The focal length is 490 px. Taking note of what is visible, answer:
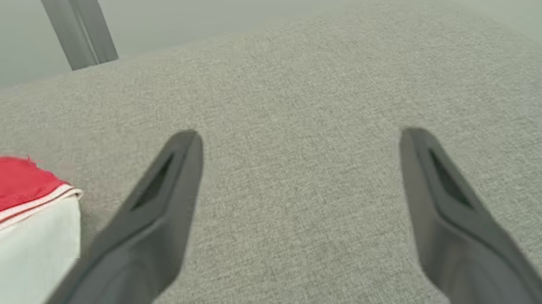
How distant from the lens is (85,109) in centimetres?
39.0

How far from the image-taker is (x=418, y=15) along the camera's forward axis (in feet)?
1.555

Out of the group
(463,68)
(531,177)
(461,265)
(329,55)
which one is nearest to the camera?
(461,265)

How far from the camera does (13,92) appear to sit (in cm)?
45.0

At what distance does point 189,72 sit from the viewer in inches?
16.58

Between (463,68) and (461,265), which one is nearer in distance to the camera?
(461,265)

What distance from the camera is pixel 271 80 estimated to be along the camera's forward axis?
38.9 centimetres

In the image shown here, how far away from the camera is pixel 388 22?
466 millimetres

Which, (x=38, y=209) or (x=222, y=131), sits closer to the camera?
(x=38, y=209)

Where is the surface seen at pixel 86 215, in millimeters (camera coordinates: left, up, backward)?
(106, -36, -287)

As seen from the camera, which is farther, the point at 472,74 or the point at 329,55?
the point at 329,55

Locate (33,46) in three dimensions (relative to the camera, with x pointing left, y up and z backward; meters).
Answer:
(0.361, 0.161, -0.735)

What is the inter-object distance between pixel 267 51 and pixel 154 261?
0.372 m

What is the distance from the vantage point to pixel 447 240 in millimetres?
81

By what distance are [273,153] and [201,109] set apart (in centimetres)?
8.4

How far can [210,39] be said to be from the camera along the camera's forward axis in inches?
18.87

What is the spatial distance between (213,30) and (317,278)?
2.038 ft

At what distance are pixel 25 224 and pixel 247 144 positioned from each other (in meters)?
0.137

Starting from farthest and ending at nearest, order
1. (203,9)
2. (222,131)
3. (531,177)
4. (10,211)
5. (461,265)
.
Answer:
(203,9) → (222,131) → (531,177) → (10,211) → (461,265)

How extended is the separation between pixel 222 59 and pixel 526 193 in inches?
10.67

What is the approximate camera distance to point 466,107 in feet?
1.077

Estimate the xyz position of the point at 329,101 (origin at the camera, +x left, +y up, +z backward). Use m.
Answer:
(-0.042, 0.037, -0.352)

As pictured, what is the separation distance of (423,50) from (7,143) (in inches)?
13.09
